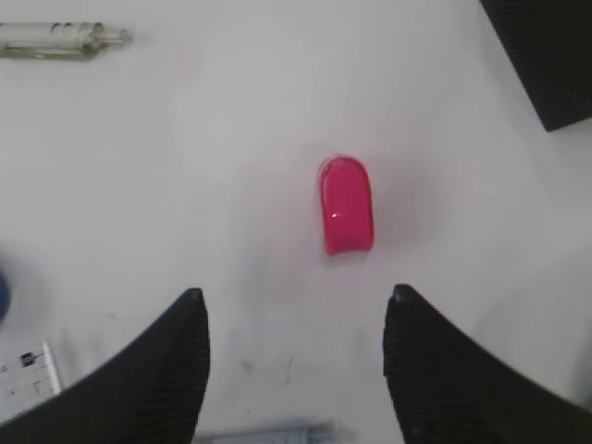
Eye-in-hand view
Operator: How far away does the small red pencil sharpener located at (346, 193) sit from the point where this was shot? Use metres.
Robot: 0.170 metres
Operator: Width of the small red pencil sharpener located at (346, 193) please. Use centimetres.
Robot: 1.9 centimetres
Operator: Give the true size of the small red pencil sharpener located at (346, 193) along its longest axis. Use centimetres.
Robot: 3.7 centimetres
